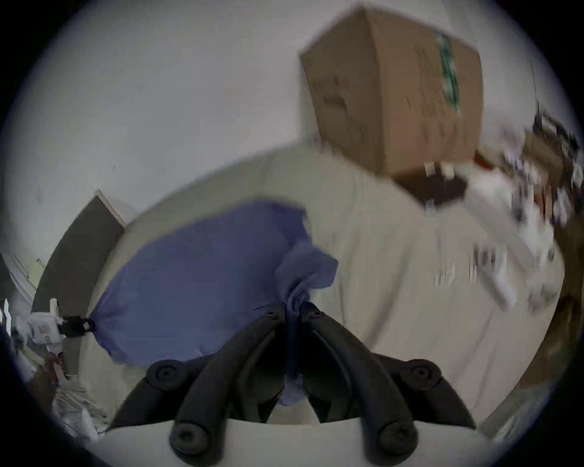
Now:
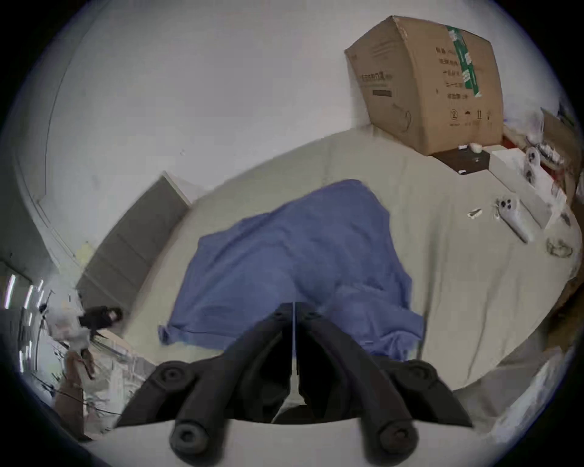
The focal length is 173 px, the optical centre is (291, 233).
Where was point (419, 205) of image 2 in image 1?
[367, 270]
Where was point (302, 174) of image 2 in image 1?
[225, 202]
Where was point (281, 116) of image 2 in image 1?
[216, 127]
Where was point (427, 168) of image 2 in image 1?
[384, 202]
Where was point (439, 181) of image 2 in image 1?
[399, 225]
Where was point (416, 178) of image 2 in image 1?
[367, 218]
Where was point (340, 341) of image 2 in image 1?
on the gripper
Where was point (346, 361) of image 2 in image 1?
on the gripper
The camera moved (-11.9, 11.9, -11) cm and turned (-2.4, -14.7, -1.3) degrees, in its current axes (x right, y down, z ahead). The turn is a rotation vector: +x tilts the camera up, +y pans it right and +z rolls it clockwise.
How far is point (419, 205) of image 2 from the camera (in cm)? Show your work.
Same point in image 1: (367, 270)
Lens distortion: too large to triangulate
Depth ≈ 33.0 cm
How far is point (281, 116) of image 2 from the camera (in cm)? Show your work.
Same point in image 1: (216, 127)
Lens distortion: too large to triangulate
Depth ≈ 90.3 cm
